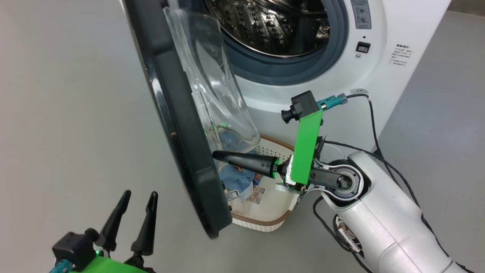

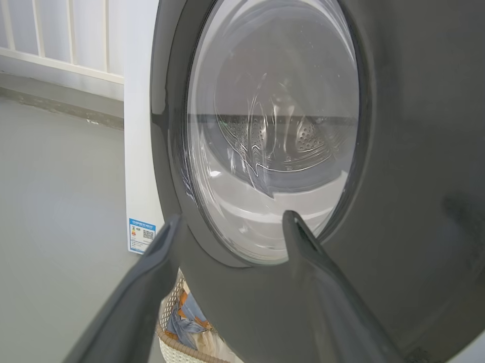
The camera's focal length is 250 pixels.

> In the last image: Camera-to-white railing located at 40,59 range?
1194 millimetres
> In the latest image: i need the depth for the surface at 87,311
489 millimetres
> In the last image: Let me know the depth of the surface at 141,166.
488 millimetres
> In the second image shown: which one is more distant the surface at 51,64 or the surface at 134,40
the surface at 51,64
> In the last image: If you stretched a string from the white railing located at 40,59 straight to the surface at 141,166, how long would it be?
1228 millimetres
